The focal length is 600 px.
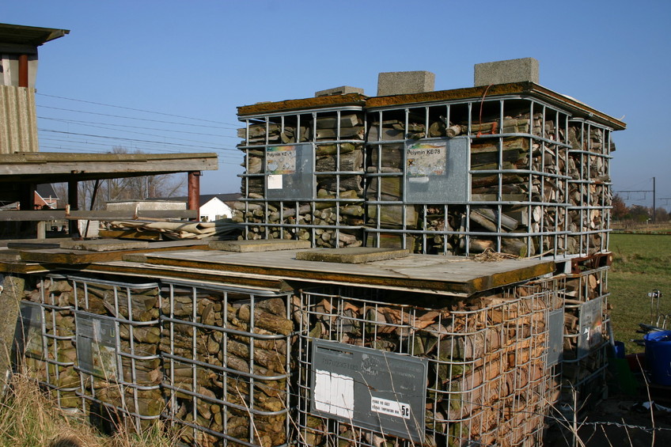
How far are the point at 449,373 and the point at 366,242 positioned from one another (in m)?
3.88

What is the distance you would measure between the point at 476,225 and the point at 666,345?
3309 mm

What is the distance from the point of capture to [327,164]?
9.02m

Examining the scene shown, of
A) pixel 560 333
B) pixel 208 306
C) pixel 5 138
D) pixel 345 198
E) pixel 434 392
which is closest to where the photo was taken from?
pixel 434 392

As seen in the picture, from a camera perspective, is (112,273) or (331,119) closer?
(112,273)

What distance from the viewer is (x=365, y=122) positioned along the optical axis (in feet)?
29.1

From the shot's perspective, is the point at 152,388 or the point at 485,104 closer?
the point at 152,388

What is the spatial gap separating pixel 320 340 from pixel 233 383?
1.02m

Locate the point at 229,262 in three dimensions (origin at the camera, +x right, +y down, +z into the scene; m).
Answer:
(-1.08, 0.39, 6.05)

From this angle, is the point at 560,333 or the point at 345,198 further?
the point at 345,198

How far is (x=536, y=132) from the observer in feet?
25.4

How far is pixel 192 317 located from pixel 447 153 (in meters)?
3.93

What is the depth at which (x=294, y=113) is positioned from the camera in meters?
9.32

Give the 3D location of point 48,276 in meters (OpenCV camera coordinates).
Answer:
(-3.54, 0.65, 7.34)

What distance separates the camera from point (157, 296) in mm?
6488

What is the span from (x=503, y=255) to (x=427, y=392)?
2683 mm

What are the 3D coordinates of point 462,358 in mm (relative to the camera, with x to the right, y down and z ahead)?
(1068, 1138, 5008)

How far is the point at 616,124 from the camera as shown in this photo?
10.1 meters

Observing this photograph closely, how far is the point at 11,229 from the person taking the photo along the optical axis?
12.7m

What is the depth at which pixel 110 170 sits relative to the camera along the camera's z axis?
943 centimetres

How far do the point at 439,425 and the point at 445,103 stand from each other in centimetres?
436

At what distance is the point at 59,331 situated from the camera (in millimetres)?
7316

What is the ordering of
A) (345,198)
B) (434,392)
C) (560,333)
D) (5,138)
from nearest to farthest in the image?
1. (434,392)
2. (560,333)
3. (345,198)
4. (5,138)
